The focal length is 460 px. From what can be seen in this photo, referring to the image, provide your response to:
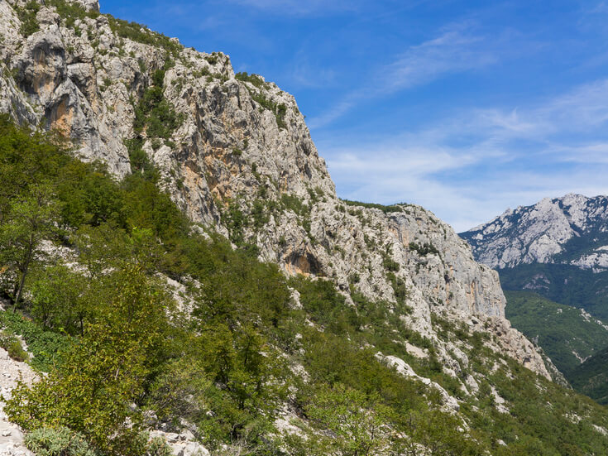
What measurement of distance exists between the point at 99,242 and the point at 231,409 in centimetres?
1641

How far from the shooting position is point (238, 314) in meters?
51.6

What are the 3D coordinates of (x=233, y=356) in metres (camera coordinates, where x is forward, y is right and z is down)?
(31.72, -5.10, 8.93)

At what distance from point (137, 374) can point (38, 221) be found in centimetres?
1438

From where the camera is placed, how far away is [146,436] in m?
14.5

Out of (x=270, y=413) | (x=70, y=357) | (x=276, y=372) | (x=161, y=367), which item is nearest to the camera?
(x=70, y=357)

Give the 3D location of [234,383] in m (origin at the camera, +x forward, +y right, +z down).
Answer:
(30.15, -4.79, 10.27)

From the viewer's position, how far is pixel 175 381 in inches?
783

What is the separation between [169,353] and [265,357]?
17.2 metres

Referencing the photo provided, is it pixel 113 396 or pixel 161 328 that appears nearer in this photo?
pixel 113 396

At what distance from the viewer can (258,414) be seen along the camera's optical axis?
30133mm

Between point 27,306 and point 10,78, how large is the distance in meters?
65.6

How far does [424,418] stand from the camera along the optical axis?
1736 inches

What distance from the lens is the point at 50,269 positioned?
78.5 feet

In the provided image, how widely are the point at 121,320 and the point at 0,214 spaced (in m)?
20.9

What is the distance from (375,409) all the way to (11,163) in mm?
42168

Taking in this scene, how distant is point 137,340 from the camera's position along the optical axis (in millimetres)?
14662

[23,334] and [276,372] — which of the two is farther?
[276,372]

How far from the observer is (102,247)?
107 feet

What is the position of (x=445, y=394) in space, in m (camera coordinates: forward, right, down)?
(84.73, 23.76, 28.82)

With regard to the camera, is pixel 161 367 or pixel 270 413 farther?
pixel 270 413

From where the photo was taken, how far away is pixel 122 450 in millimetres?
13069

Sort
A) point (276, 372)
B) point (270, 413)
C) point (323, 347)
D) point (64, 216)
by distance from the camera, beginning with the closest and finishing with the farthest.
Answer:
point (270, 413) → point (276, 372) → point (64, 216) → point (323, 347)
